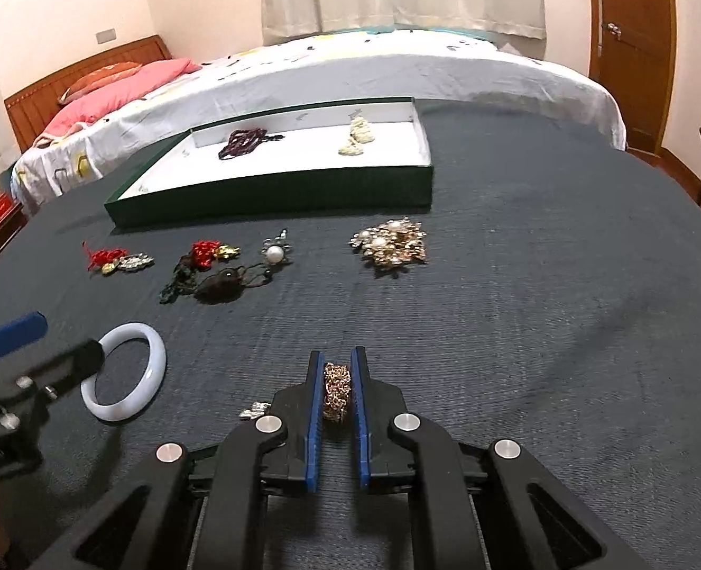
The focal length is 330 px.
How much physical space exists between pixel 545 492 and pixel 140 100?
1.40 meters

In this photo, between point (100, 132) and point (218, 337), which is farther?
point (100, 132)

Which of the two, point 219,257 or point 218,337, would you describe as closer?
point 218,337

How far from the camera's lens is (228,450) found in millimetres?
63

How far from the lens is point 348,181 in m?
0.23

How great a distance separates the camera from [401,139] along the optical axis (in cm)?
33.4

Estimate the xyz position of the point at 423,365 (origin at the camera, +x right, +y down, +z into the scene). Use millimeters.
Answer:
(35, 38, 149)

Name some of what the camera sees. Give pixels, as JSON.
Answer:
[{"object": "gold chain bracelet", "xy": [336, 391]}]

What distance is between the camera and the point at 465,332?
6.23 inches

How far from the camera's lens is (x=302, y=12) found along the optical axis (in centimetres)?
137.7

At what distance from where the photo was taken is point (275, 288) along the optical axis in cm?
19.7

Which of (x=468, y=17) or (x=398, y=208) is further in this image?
(x=468, y=17)

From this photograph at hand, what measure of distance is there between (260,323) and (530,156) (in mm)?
326

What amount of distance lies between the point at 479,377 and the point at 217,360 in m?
0.14

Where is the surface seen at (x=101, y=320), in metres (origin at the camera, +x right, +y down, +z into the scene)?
(-0.191, 0.028, 0.194)

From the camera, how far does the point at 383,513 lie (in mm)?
103

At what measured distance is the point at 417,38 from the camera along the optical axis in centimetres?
98.3
